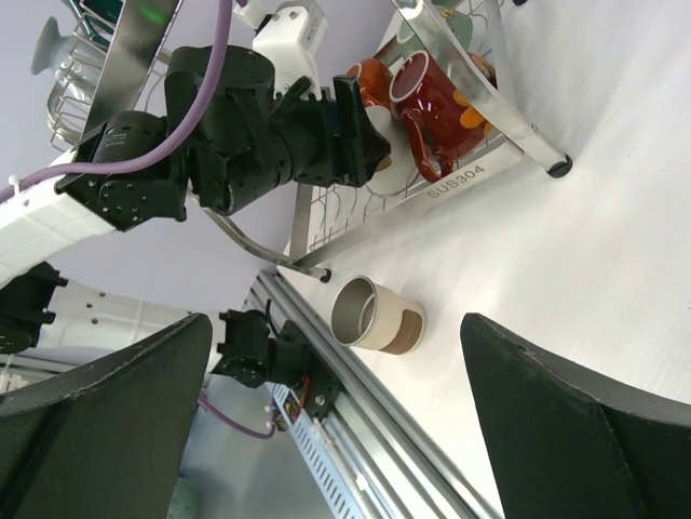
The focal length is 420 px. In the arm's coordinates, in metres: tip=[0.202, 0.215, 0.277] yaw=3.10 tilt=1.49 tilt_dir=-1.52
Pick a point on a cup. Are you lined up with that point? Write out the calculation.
Cup: at (375, 319)
Where the gripper would land if lowered vertically: (635, 424)
Error right in the image ~ -0.172 m
Error up in the image ~ 0.120 m
Image right, in the arm's axes = (cos(yaw), sin(yaw)) = (cos(3.10), sin(3.10)) = (-0.999, 0.042)
Image up, in the arm's axes = (-sin(yaw), cos(yaw)) = (-0.042, -0.999)
Move = error right * image right + error up * image up = -0.172 * (-0.999, 0.042) + 0.120 * (-0.042, -0.999) = (0.167, -0.127) m
Target = tip + move = (0.202, 0.215) + (0.167, -0.127) = (0.369, 0.088) m
Distance to move = sqrt(0.167**2 + (-0.127)**2) = 0.210 m
Lined up (within 0.02 m)? 0.210 >= 0.02, so no
